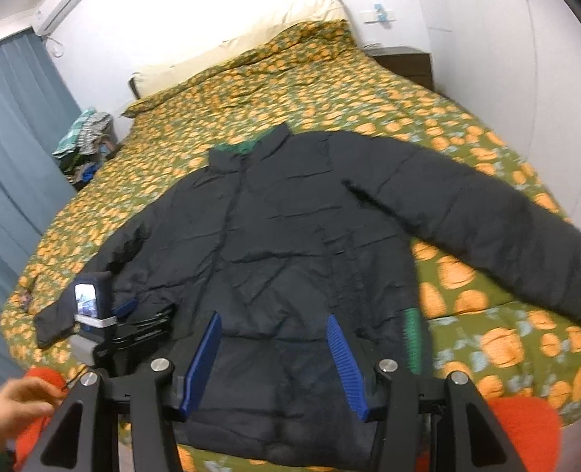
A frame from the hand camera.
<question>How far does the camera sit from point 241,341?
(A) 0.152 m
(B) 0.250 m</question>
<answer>(B)</answer>
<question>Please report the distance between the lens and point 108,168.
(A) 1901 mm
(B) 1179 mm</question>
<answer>(B)</answer>
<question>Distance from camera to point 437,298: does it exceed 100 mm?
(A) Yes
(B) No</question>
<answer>(A)</answer>
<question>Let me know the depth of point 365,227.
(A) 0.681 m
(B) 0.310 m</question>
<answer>(B)</answer>
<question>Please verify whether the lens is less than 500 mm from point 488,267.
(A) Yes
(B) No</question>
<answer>(A)</answer>
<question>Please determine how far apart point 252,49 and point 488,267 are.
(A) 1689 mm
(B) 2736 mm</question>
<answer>(A)</answer>
